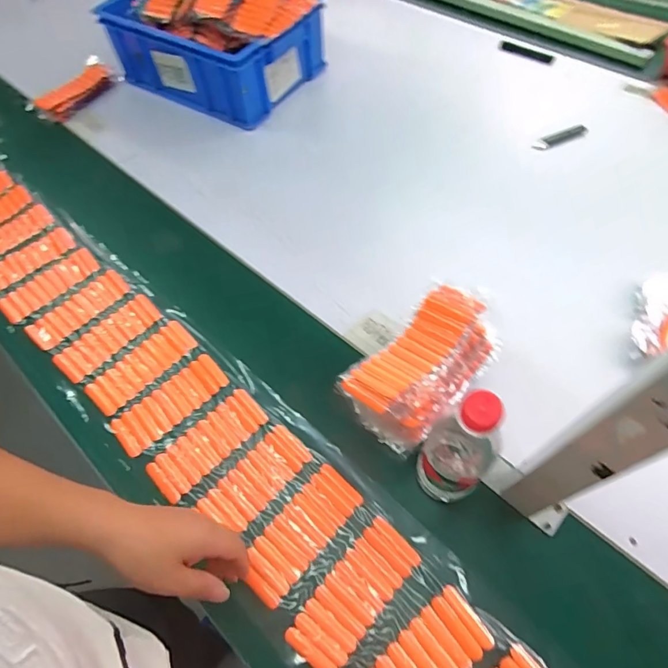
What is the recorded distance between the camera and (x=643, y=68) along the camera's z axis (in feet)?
3.202

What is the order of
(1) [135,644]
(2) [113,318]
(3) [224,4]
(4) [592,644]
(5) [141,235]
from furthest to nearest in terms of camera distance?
(3) [224,4] > (5) [141,235] > (2) [113,318] > (4) [592,644] > (1) [135,644]

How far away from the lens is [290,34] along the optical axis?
860mm

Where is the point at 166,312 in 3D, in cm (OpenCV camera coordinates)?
(-26.3, -3.3, 69.0)

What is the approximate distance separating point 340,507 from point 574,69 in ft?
3.388

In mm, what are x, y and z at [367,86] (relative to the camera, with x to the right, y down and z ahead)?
(78, -587, 1043)

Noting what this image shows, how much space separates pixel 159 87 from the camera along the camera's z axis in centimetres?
98.5

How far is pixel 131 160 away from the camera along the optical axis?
0.930m

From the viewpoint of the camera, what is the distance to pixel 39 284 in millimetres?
723

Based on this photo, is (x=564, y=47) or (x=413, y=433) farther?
(x=564, y=47)

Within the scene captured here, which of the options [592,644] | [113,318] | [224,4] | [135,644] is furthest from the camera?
[224,4]

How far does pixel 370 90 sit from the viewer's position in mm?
1045

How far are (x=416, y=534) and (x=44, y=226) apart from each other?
0.798 metres

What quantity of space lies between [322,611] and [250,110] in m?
0.890

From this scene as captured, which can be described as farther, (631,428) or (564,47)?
(564,47)

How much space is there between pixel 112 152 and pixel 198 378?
1.963 ft

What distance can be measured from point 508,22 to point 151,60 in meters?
0.894

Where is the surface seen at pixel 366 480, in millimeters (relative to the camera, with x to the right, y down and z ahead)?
(40, 178, 536)

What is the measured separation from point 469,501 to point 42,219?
84.4 cm

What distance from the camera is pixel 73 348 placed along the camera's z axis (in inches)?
25.64

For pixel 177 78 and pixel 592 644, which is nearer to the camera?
pixel 592 644

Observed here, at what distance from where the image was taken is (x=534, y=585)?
18.28 inches

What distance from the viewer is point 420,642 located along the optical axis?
44.7 cm
